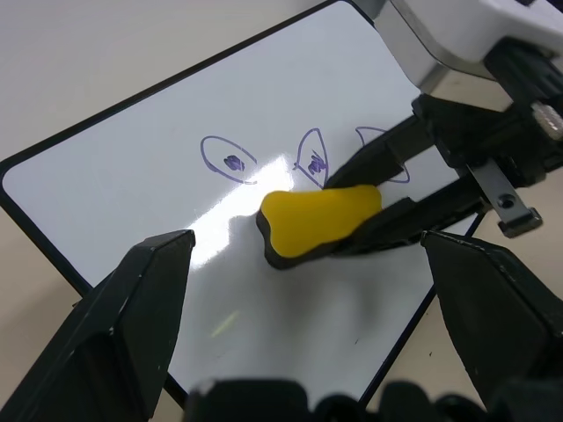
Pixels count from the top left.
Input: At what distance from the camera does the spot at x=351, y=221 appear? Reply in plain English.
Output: Close to 16.7 centimetres.
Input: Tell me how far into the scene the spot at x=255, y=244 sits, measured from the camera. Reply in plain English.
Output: Estimated at 17.7 centimetres.
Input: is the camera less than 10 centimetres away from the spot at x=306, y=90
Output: no
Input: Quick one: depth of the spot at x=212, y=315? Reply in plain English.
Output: Maybe 15.9 centimetres.
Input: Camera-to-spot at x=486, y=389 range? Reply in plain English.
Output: The depth is 7.4 centimetres.
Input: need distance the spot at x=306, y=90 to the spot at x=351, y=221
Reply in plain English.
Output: approx 10.5 centimetres
